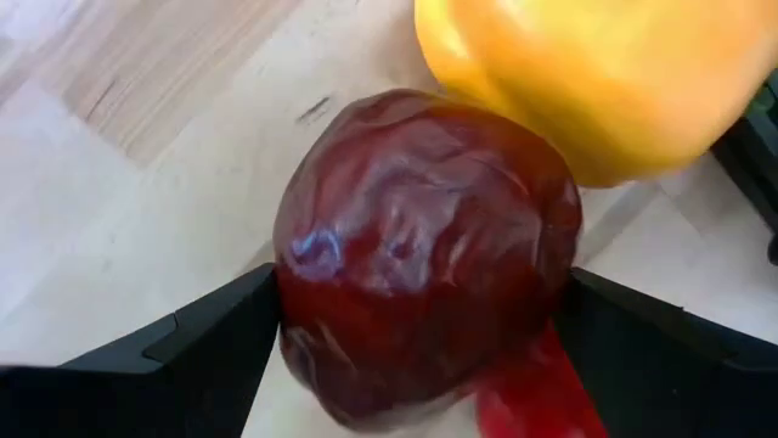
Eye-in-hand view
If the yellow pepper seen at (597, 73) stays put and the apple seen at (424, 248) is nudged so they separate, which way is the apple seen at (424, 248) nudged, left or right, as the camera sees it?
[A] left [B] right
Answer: A
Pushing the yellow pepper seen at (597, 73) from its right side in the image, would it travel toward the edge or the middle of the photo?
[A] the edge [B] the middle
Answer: B
